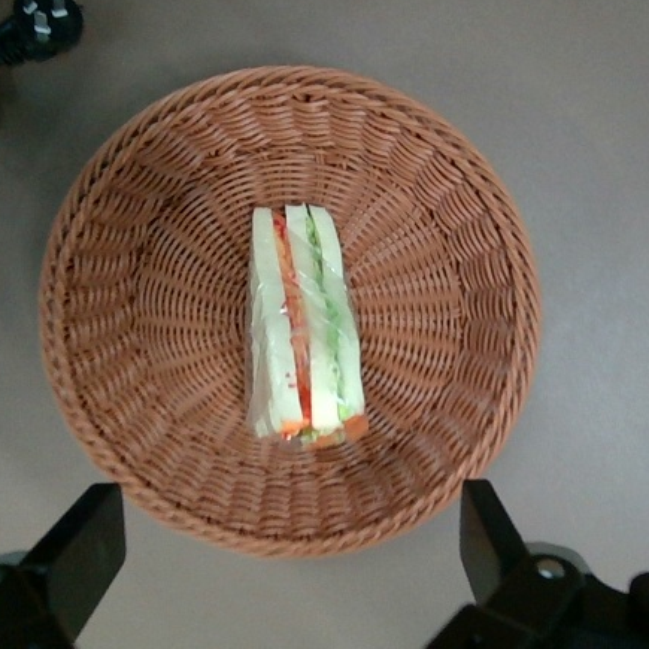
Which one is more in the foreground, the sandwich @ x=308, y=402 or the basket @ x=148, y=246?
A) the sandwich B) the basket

A)

